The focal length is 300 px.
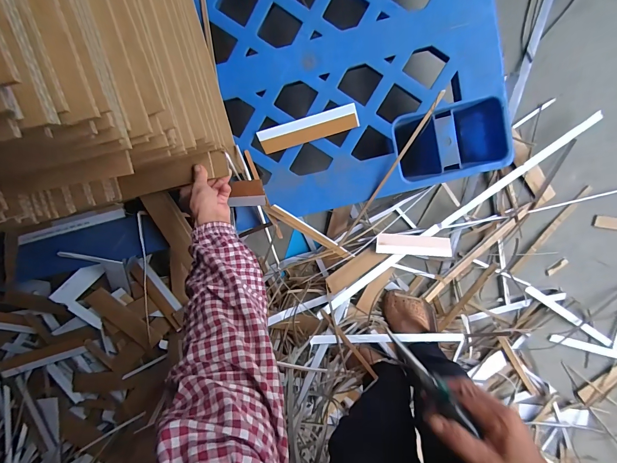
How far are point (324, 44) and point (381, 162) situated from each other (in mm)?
227

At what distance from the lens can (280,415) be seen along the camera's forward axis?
264 millimetres

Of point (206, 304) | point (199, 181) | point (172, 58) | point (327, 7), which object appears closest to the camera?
point (206, 304)

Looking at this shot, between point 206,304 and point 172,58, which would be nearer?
point 206,304

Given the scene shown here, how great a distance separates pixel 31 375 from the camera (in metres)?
0.685

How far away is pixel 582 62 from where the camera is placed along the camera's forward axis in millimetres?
646

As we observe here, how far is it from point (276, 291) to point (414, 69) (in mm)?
593

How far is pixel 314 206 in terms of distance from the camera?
1.914 feet

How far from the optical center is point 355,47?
20.73 inches

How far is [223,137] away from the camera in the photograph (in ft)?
1.712

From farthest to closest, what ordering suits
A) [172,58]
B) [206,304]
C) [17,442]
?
1. [17,442]
2. [172,58]
3. [206,304]

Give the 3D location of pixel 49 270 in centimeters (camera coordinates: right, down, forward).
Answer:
(-55.4, 8.2, 64.8)

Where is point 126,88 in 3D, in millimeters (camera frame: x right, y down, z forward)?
(-153, -120, 256)

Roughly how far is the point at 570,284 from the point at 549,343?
0.518 ft

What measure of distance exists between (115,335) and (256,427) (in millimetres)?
589

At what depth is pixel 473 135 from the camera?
0.630 meters

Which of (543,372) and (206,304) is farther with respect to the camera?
(543,372)

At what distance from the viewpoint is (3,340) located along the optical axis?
0.692 m

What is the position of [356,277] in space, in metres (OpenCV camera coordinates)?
(0.108, 0.102, 0.675)

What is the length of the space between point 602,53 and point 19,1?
3.128 feet

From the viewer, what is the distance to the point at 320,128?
0.551 m

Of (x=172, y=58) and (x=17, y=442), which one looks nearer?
(x=172, y=58)

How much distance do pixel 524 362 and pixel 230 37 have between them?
3.211ft
